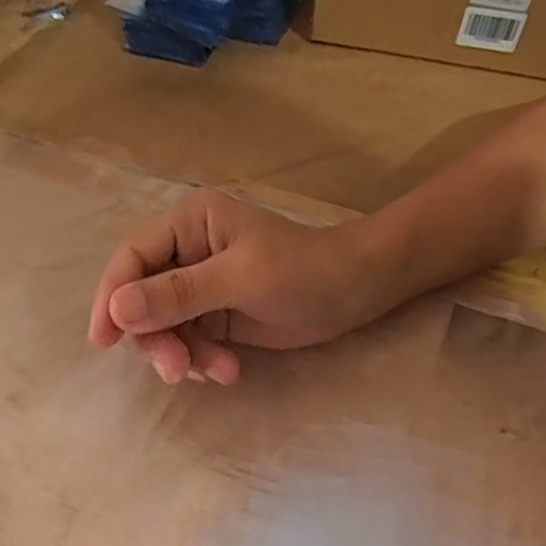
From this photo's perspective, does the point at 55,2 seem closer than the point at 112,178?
No

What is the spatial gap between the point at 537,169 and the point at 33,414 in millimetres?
280

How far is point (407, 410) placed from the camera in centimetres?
29.5

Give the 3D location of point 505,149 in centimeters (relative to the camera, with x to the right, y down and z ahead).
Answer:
(12.0, -6.4, 32.0)

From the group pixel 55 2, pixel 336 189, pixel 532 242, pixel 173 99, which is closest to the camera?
pixel 532 242

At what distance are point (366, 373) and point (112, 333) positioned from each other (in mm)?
130

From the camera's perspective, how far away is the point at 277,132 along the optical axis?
0.413 meters

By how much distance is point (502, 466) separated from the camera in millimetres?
281

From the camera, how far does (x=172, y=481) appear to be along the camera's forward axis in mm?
271

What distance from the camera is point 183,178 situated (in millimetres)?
390

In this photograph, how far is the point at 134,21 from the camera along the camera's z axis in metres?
0.460

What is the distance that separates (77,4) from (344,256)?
1.427ft

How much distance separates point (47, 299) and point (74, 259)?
0.030 m

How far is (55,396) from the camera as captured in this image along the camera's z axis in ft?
0.961

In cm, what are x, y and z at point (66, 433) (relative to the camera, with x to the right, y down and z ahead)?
(-9.7, 7.5, 28.2)

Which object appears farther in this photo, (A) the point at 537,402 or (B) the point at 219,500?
(A) the point at 537,402

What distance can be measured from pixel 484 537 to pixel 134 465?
0.150 m

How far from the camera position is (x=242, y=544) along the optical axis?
255mm

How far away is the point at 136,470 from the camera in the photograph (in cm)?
27.3

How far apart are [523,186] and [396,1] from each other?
0.211 metres

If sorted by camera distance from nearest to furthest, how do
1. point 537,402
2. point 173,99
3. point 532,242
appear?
1. point 537,402
2. point 532,242
3. point 173,99

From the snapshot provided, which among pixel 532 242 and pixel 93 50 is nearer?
pixel 532 242

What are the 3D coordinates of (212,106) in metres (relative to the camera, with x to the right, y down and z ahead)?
(-0.045, -0.123, 0.433)
